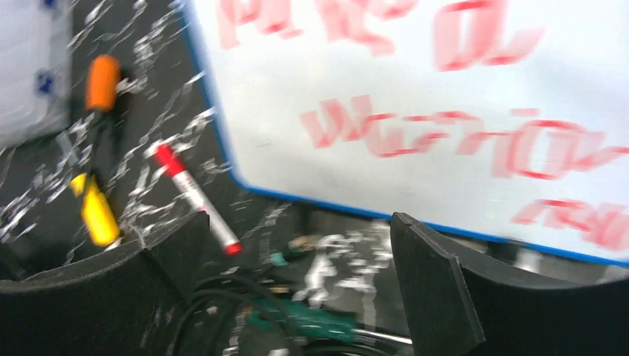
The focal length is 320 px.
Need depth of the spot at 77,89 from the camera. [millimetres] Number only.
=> 387
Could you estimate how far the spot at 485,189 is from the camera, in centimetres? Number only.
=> 20.3
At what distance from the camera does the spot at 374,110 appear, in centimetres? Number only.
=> 19.2
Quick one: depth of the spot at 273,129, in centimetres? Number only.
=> 22.8
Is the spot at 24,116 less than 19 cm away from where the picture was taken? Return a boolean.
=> false
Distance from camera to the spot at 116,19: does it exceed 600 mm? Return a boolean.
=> false
